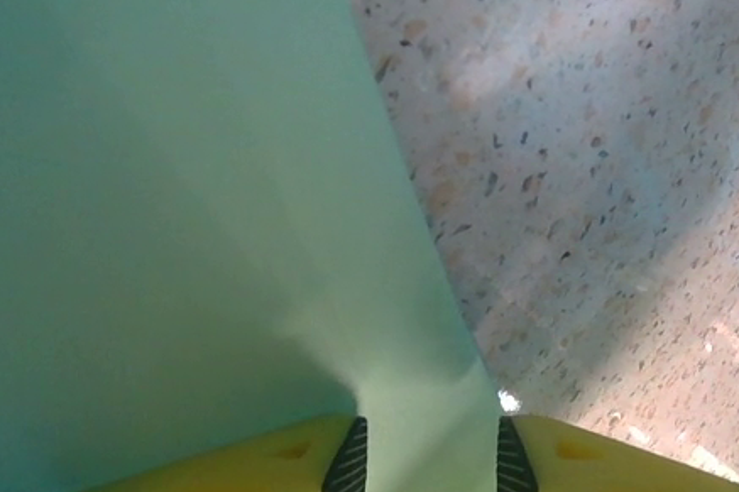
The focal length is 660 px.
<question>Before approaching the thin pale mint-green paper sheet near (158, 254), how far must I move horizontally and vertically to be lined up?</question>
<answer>25 mm left / 41 mm up</answer>
